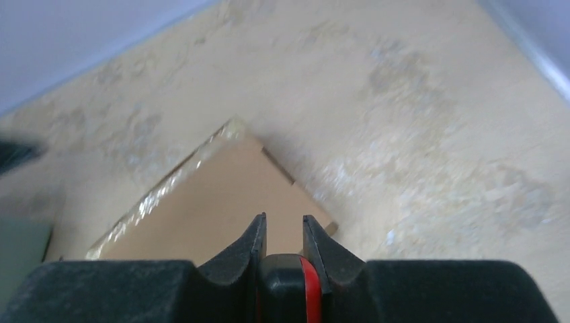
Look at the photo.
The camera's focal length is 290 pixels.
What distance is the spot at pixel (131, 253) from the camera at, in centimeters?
35.0 cm
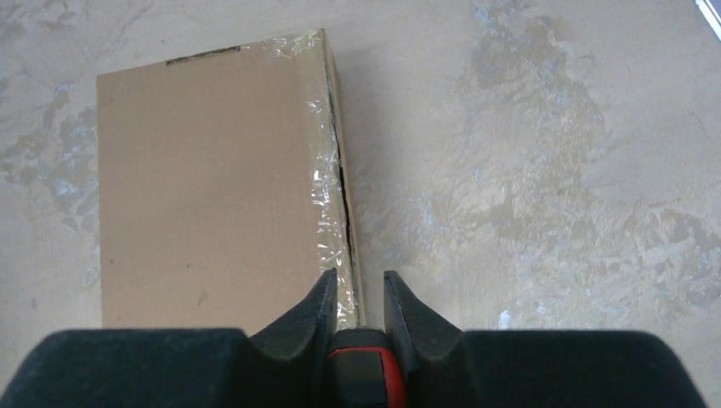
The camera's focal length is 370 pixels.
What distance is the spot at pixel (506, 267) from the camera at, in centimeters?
29.0 cm
